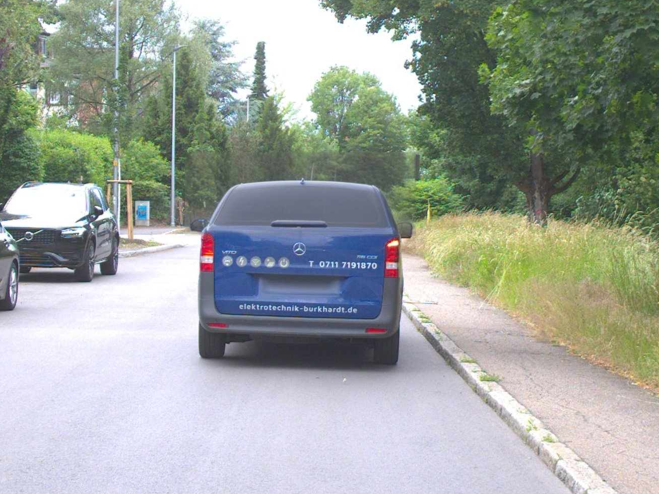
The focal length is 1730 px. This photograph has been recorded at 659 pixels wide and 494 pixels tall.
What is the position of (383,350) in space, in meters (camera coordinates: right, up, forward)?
(0.49, -0.94, 15.76)

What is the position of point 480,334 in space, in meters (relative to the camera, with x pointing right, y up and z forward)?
(1.69, -0.97, 19.33)

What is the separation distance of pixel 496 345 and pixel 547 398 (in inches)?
186

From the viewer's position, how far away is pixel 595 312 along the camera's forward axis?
58.9ft

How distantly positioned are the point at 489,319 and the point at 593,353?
195 inches

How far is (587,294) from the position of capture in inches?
730

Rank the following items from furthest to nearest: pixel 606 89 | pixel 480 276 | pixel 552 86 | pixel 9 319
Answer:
pixel 480 276 → pixel 9 319 → pixel 552 86 → pixel 606 89

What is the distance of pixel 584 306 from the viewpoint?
720 inches

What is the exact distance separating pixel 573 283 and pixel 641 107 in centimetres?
239

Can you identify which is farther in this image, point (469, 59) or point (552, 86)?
point (469, 59)

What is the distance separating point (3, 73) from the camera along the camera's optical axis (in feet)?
149

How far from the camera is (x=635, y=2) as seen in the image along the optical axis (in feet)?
47.8

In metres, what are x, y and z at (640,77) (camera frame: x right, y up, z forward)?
(2.97, 1.61, 16.53)

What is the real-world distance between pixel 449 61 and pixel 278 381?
4380 centimetres

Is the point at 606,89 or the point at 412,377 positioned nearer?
the point at 412,377

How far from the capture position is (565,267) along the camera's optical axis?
21333 millimetres

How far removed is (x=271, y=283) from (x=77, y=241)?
15.3m

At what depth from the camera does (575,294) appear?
61.5 feet

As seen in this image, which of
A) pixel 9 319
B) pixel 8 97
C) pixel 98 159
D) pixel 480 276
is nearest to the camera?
pixel 9 319

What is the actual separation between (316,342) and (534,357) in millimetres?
2842

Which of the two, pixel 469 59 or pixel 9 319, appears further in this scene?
pixel 469 59

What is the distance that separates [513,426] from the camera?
39.2 ft

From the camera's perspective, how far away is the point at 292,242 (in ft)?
48.5
